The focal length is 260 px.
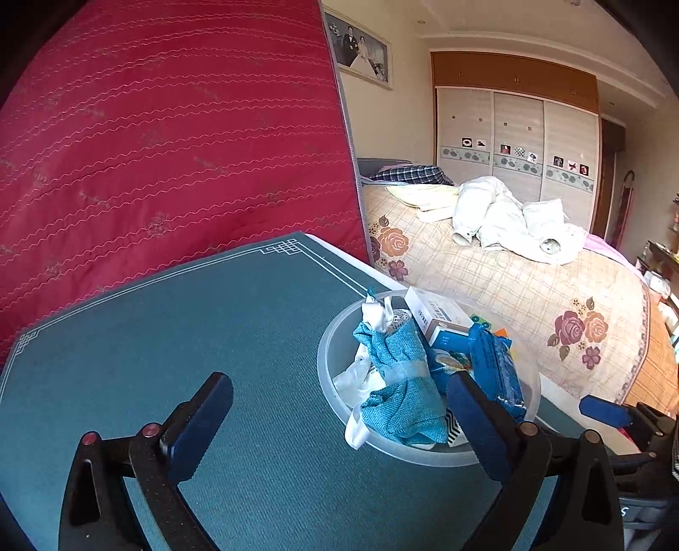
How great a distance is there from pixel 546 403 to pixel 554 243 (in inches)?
33.72

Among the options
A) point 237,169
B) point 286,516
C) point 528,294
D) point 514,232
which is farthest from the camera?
point 514,232

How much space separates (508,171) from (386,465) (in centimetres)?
359.0

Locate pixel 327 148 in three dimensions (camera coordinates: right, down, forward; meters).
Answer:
(-0.042, -0.470, 0.724)

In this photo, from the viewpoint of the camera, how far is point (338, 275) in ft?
1.406

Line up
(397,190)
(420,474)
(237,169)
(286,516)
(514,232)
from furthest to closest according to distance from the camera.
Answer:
(397,190)
(514,232)
(237,169)
(420,474)
(286,516)

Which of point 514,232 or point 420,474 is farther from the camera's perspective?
point 514,232

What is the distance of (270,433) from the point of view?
0.197m

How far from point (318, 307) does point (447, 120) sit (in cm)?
365.2

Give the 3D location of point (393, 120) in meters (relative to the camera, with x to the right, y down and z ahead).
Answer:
(0.532, -1.811, 2.177)

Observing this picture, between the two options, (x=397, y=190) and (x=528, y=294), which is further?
(x=397, y=190)

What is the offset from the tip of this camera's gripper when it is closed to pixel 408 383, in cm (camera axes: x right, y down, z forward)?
(4.4, 2.1, 3.0)

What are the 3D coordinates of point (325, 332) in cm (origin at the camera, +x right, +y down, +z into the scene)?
(-1.5, 3.4, 26.2)

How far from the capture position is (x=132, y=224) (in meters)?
0.448

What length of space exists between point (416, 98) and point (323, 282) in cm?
313.8

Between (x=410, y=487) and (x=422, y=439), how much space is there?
43mm

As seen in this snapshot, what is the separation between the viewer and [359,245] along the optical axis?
0.860m

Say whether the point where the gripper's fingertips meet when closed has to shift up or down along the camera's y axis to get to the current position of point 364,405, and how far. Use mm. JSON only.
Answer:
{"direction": "down", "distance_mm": 32}

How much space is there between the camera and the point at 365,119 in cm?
189.2

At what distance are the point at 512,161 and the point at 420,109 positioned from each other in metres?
1.317

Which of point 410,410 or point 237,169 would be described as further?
point 237,169

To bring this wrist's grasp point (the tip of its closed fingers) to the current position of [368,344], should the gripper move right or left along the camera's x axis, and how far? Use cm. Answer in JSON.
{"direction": "right", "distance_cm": 2.1}

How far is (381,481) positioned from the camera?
163 mm

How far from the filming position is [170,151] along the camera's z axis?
46.1 cm

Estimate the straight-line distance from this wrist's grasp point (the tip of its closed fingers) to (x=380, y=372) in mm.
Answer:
60

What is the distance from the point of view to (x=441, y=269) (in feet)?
3.067

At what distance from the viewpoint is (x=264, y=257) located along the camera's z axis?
1.588 ft
